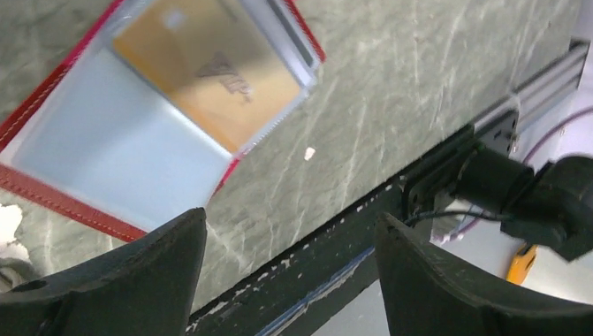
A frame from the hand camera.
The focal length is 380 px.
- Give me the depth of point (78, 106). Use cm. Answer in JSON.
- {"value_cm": 16.0}
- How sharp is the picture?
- The picture is fairly soft and blurry, with little fine detail.
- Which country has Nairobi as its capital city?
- Kenya
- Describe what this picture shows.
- Two dark gripper fingers reach over a grey streaked surface, near a red-edged, pale blue-grey item with a tan-orange rectangle on it, with a dark rail and cables to the right.
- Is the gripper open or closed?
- It is open
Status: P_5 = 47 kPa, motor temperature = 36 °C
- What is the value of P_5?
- 47 kPa
